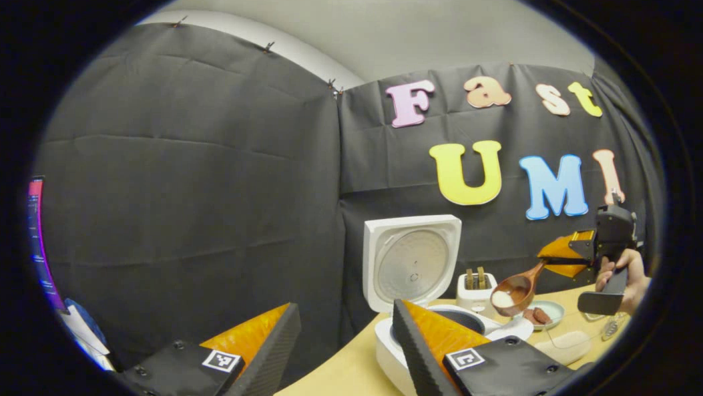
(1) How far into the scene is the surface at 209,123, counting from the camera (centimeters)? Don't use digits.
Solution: Sixty-three centimetres
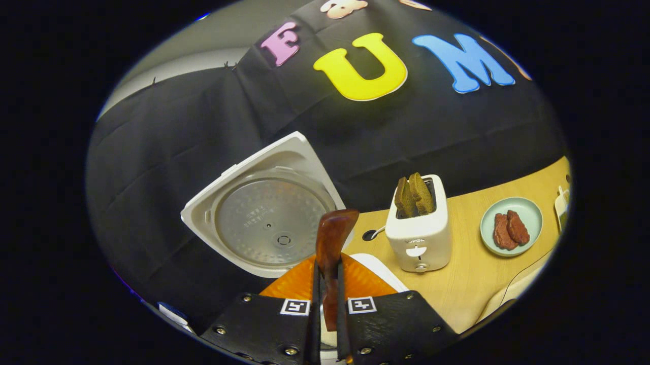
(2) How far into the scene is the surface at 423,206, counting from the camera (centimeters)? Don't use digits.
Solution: Twenty-six centimetres
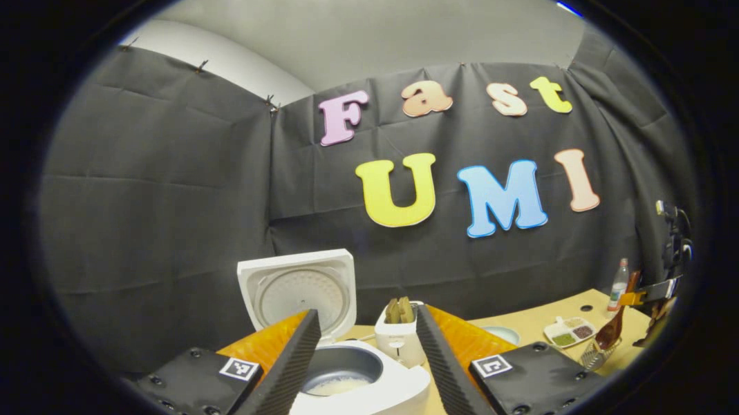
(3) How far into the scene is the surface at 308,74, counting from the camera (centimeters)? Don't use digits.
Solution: Two hundred fifty-one centimetres
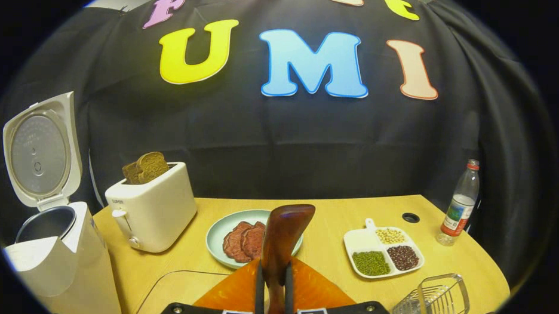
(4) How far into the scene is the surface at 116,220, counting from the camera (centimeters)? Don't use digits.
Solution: Twenty-six centimetres
